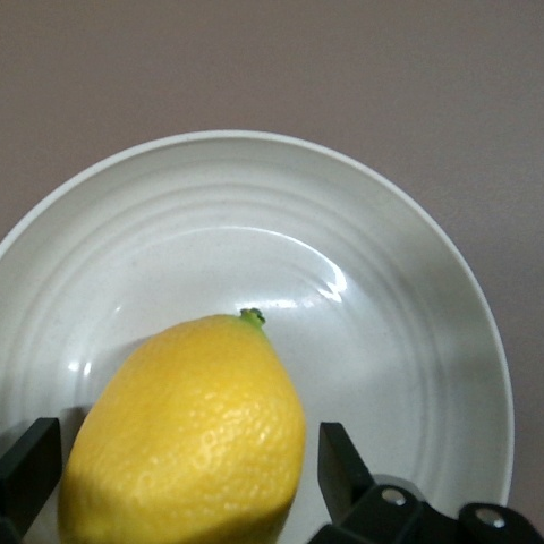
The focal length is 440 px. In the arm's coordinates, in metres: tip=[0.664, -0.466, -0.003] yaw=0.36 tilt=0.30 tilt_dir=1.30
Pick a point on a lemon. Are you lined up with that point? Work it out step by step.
Lemon: pixel (192, 436)
Going straight down, the gripper lands at: (190, 443)
Gap right in the image ~ -0.006 m
Gap up in the image ~ 0.014 m
Image right, in the arm's axes = (cos(yaw), sin(yaw)) = (cos(0.36), sin(0.36)) = (0.936, 0.352)
Image up, in the arm's axes = (-sin(yaw), cos(yaw)) = (-0.352, 0.936)
Move = gap right * image right + gap up * image up = -0.006 * (0.936, 0.352) + 0.014 * (-0.352, 0.936) = (-0.011, 0.011) m
Target = tip + move = (0.664, -0.466) + (-0.011, 0.011) = (0.653, -0.455) m
Distance to move = sqrt((-0.011)**2 + 0.011**2) = 0.016 m
Lined up (within 0.02 m)? 0.016 < 0.02, so yes
